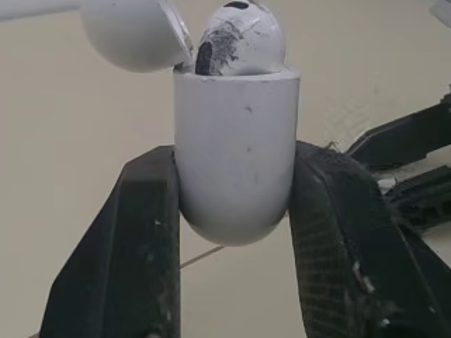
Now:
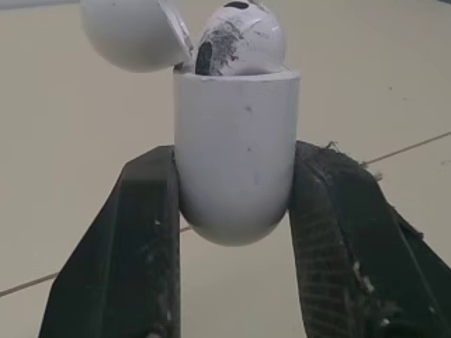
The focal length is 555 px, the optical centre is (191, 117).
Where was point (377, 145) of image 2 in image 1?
hidden
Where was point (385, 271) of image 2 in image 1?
on the gripper
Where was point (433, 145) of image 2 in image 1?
hidden
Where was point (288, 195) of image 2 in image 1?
on the gripper
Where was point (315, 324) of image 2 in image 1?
on the gripper
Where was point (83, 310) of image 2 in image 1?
on the gripper
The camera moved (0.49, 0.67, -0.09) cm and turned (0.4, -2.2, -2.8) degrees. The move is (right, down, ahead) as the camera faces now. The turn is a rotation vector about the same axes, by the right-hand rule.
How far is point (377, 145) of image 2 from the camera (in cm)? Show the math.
Same point in image 1: hidden, so can't triangulate
Depth by eye ≈ 35.6 cm
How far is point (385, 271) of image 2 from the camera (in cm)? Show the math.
Same point in image 1: it moves with the camera, so can't triangulate
Depth by eye ≈ 6.3 cm
